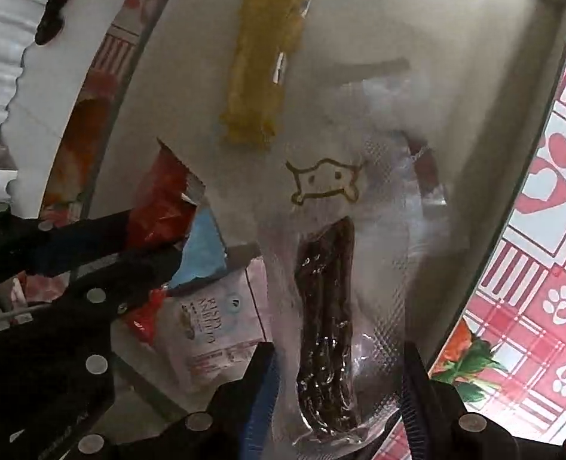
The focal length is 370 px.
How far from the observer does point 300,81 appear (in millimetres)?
176

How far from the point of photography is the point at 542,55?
0.13 m

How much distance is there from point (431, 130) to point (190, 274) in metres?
0.14

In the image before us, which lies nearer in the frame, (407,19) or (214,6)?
(407,19)

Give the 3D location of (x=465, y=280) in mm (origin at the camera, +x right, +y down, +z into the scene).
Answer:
(70, 19, 129)

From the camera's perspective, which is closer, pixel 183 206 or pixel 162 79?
pixel 183 206

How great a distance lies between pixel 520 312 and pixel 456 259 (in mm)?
41

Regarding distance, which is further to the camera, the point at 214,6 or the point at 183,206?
the point at 214,6

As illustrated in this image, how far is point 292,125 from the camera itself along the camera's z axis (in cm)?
17.8

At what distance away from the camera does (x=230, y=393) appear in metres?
0.09

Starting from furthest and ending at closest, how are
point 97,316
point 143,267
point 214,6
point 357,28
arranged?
point 214,6 → point 357,28 → point 143,267 → point 97,316

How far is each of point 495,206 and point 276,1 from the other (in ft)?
0.49

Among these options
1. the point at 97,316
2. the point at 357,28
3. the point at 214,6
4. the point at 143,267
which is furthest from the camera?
the point at 214,6

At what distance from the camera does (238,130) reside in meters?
0.17

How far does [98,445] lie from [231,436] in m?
0.03

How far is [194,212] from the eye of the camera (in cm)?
14.1

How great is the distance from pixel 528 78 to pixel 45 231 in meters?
0.22

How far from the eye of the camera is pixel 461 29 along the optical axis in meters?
0.14

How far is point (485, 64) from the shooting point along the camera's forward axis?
0.14 meters

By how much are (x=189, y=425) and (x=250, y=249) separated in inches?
4.62

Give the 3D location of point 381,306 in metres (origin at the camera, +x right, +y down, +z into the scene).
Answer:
(0.030, 0.024, 0.109)

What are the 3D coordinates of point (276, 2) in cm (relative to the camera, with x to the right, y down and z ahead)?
(-0.8, -12.0, 16.9)

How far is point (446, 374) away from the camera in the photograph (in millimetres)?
155
